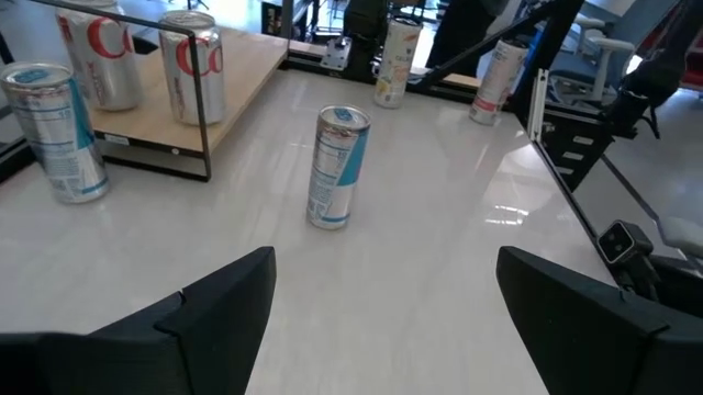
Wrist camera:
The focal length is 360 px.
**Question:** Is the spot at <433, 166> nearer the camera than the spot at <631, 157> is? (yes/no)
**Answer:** yes

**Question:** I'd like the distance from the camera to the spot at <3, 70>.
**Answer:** 0.309 m

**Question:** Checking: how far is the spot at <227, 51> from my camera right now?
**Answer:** 0.670 m

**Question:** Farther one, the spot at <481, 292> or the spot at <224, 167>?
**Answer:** the spot at <224, 167>

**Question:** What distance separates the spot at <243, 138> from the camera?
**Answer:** 0.543 m

